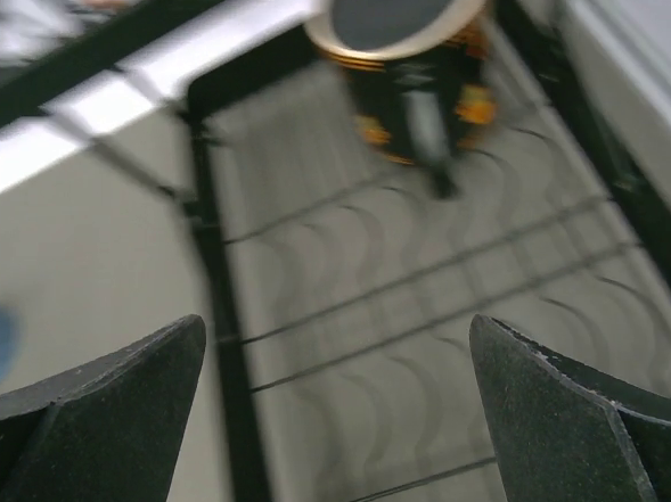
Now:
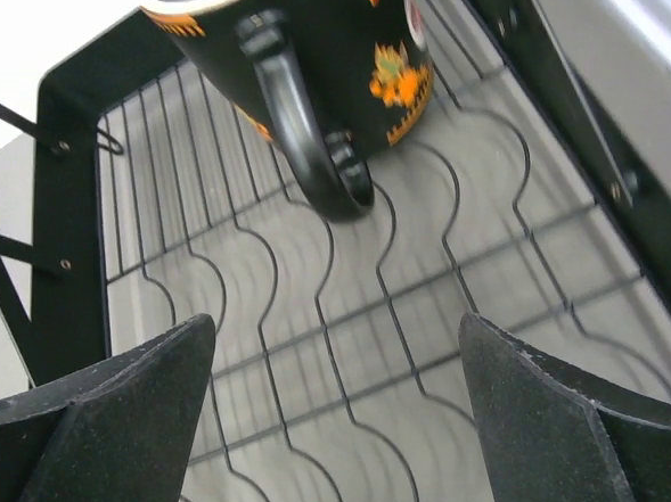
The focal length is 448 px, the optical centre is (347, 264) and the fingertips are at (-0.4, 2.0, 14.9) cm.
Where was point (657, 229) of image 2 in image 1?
[648, 212]
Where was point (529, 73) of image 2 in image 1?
[564, 108]
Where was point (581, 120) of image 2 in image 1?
[601, 142]
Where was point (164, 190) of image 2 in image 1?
[271, 175]
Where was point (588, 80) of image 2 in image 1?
[607, 119]
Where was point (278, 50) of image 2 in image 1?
[428, 86]
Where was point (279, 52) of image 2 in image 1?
[428, 88]
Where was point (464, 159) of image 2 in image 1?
[510, 163]
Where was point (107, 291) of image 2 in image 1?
[226, 250]
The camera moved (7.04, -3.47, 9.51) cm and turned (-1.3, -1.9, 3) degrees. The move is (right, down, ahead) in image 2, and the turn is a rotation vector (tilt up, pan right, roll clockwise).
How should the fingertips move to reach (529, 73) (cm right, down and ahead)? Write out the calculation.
Match in image 1: (564, 108)
Lens distortion: small
With the camera's turn undone = (564, 108) rotated by (1.3, 1.9, -3) degrees = (576, 82)
Shift in x = 576 - 529 = 47 px
Pixels from centre = 576 - 347 = 229 px
Depth = (focal length * move right - pixels from centre * move ahead) / shift = (448 * 7.04 - 229 * 9.51) / 47 = (3153.92 - 2177.79) / 47 = 976.13 / 47 = 20.8 cm
Right of the camera ~ 8.6 cm
Down from the camera ~ -9.0 cm
From the fingertips = (right, down, depth) - fingertips = (8.6, -9.0, 20.8) - (-0.4, 2.0, 14.9) = (9.0, -11.0, 5.9) cm
If I closed now, would that point be between the fingertips? no
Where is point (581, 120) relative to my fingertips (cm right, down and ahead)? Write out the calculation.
Match in image 1: (601, 142)
Lens distortion: small
With the camera's turn undone = (601, 142) rotated by (1.3, 1.9, -3) degrees = (616, 115)
Shift in x = 616 - 581 = 35 px
Pixels from centre = 616 - 347 = 269 px
Depth = (focal length * move right - pixels from centre * move ahead) / shift = (448 * 7.04 - 269 * 9.51) / 35 = (3153.92 - 2558.19) / 35 = 595.73 / 35 = 17.0 cm
Right of the camera ~ 9.1 cm
Down from the camera ~ -5.5 cm
From the fingertips = (right, down, depth) - fingertips = (9.1, -5.5, 17.0) - (-0.4, 2.0, 14.9) = (9.5, -7.5, 2.1) cm
If I closed now, would that point be between the fingertips? no
